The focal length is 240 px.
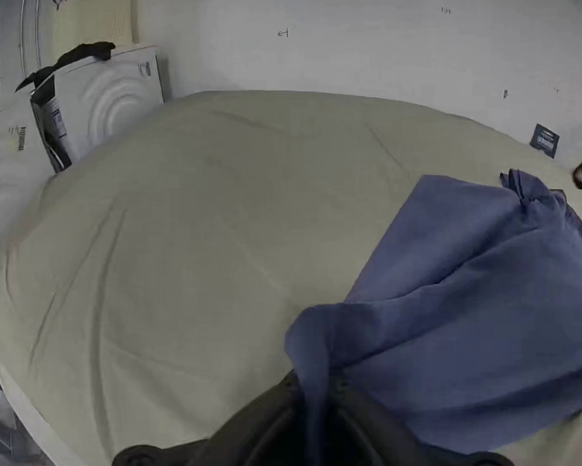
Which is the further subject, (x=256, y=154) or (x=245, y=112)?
(x=245, y=112)

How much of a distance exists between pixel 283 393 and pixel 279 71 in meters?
1.159

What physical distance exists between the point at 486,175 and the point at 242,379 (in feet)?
1.515

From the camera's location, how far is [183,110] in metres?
0.688

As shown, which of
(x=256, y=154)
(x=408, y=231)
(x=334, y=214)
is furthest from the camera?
(x=256, y=154)

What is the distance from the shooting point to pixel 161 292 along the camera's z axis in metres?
0.172

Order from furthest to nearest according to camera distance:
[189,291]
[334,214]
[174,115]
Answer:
[174,115] → [334,214] → [189,291]

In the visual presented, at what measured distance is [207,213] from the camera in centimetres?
24.2

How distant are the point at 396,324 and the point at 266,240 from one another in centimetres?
12.5

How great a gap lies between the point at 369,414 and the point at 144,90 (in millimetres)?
1291

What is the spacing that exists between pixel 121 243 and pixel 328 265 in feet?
0.710

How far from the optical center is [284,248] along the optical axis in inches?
7.85

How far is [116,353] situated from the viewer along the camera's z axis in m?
0.132

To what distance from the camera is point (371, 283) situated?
0.541 ft

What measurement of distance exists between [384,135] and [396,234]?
29.9cm

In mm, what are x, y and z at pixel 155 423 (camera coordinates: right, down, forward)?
(-87, 108, 99)

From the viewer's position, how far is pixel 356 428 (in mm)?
57

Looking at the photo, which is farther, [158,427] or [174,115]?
[174,115]

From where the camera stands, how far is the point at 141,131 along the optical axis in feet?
1.857

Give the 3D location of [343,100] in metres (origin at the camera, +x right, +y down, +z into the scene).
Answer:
(0.154, -0.428, 0.693)

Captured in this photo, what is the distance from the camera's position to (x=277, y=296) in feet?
0.539

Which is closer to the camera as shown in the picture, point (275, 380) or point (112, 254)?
point (275, 380)

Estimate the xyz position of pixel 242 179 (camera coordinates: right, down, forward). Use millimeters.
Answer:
(-59, -66, 288)
